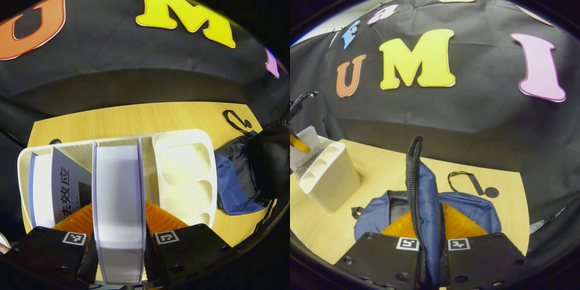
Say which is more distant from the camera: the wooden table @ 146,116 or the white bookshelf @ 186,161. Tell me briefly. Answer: I think the wooden table.
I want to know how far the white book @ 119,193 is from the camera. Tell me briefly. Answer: I'd estimate 4.0 in.
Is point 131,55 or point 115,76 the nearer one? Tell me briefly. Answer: It looks like point 131,55 is nearer.
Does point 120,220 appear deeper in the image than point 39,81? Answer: No.
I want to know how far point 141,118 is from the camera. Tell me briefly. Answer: 17.6 in.
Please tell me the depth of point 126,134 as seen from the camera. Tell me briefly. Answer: Depth: 16.2 in.
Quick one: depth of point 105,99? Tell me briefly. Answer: Roughly 16.5 in.
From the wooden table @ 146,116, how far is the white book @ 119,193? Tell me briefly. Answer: About 15.3 in, straight-line.
